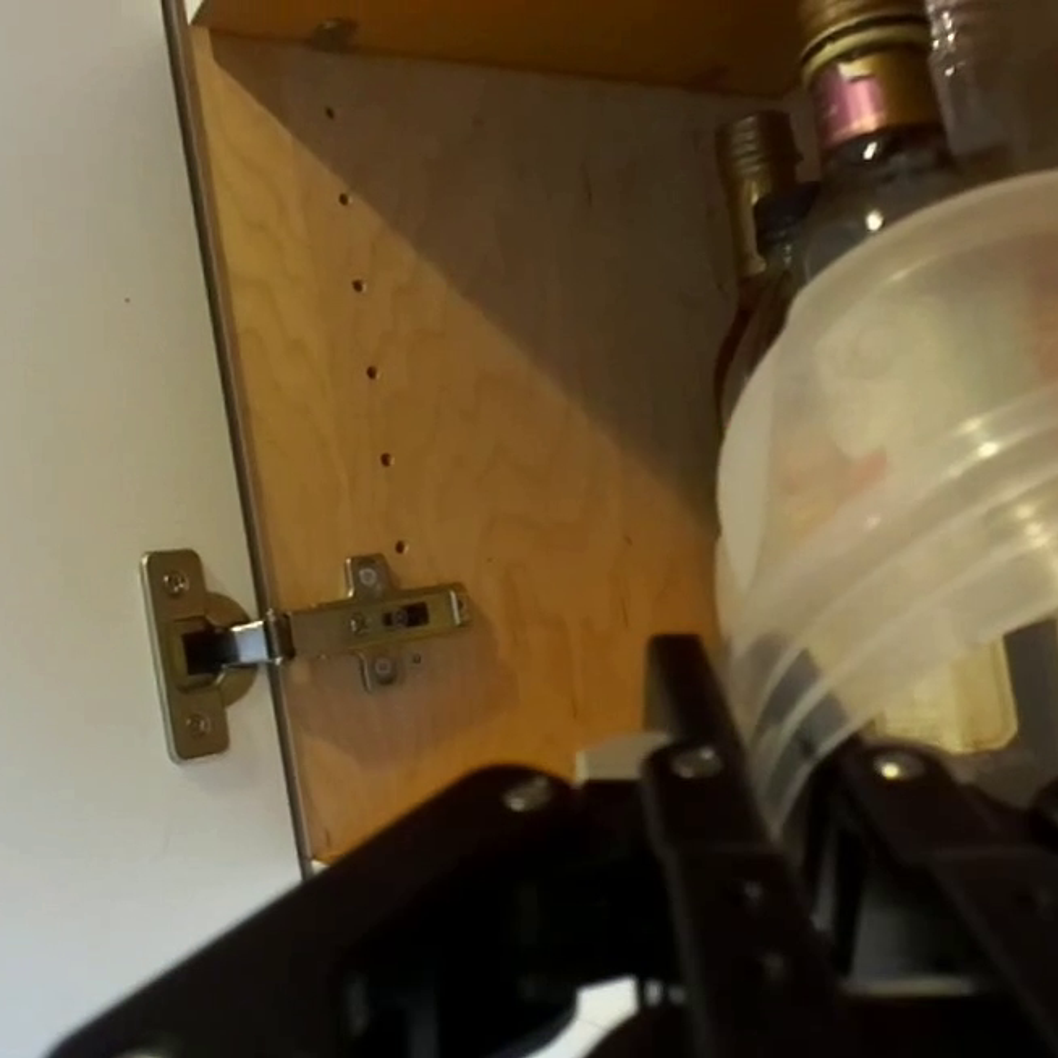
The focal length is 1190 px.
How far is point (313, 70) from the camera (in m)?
0.43
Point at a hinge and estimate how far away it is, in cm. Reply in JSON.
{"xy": [214, 644], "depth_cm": 37.7}
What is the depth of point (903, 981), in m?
0.11
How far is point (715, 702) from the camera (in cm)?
14.8
